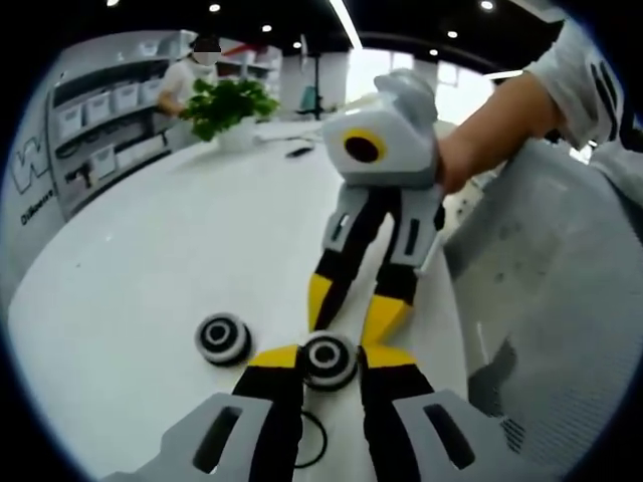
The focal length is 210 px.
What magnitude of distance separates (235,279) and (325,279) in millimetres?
101

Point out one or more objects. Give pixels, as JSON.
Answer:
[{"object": "thin black rubber ring", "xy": [324, 440]}]

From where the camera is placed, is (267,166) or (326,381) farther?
(267,166)

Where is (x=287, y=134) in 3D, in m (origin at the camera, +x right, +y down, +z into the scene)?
(-0.195, -0.547, 0.920)

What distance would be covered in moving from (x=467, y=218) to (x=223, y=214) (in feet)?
1.146

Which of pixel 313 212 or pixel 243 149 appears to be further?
pixel 243 149

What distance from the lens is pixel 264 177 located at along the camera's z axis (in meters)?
0.434

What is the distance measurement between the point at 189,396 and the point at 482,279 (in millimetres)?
1712

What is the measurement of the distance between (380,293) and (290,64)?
5.354 m

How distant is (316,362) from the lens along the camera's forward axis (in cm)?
12.1

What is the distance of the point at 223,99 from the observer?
0.510 m

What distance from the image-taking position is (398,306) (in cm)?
12.1

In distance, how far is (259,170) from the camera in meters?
0.475

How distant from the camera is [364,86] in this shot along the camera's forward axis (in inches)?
147.53

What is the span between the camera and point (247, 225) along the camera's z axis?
279 mm

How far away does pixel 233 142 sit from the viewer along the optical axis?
0.639 meters

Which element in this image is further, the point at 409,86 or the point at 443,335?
the point at 443,335

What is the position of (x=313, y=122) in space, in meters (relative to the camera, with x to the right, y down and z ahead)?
(-0.106, -0.941, 1.410)
